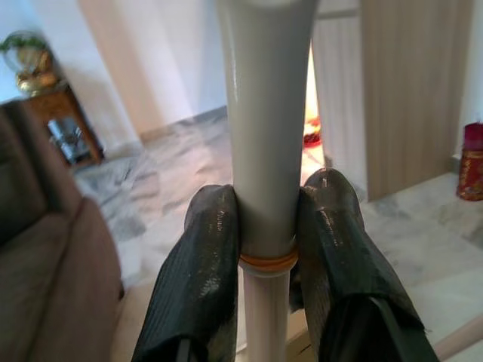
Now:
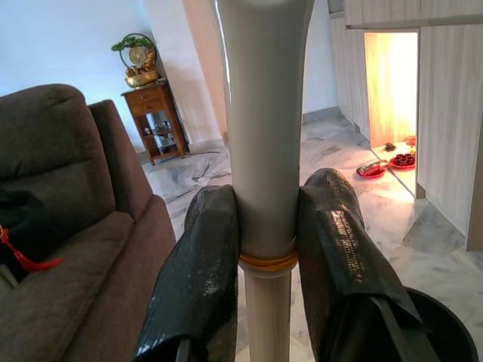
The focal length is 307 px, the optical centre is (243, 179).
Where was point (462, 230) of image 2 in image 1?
[362, 186]
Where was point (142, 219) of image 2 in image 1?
[77, 221]
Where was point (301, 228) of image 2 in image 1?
on the gripper
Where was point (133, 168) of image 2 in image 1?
[59, 170]
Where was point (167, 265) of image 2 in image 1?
on the gripper
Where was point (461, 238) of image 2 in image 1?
[363, 193]
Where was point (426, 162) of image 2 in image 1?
[328, 135]
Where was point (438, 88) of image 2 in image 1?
[330, 71]
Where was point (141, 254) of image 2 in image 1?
[84, 253]
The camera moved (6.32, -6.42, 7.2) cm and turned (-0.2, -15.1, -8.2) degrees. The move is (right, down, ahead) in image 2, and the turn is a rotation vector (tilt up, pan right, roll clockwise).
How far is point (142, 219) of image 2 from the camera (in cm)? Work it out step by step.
Same point in image 1: (77, 221)
Lens distortion: small
With the camera's turn undone = (77, 221) rotated by (0.2, 15.1, 8.2) degrees = (167, 200)
Shift in x = 167 - 142 = 25 px
Pixels from centre = 167 - 243 = -76 px
Depth = (focal length × move right - pixels from centre × move ahead) / shift = (307 × 6.32 - (-76) × 7.2) / 25 = (1940.24 - (-547.2)) / 25 = 2487.44 / 25 = 99.5 cm
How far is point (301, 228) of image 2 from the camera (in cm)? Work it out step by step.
Same point in image 1: it moves with the camera, so can't triangulate
Depth by eye ≈ 8.8 cm
